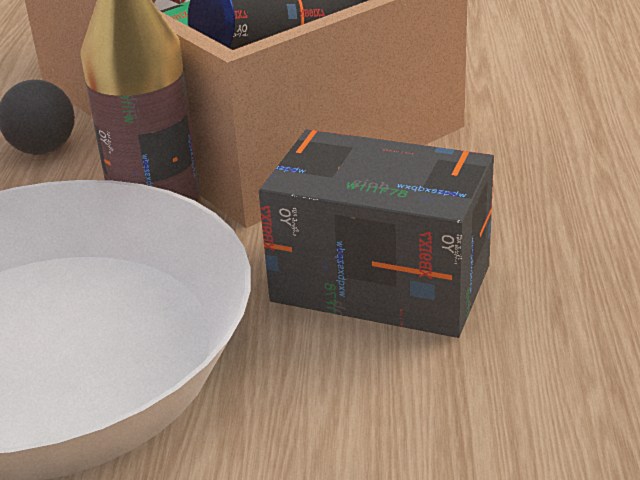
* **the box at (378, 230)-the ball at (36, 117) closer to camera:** The box.
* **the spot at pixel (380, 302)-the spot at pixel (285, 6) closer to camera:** The spot at pixel (380, 302).
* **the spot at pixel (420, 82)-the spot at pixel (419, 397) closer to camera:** The spot at pixel (419, 397).
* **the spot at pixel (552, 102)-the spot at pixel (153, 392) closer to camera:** The spot at pixel (153, 392).
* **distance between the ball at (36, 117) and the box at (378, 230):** 311 millimeters.
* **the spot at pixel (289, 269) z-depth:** 633 millimeters.
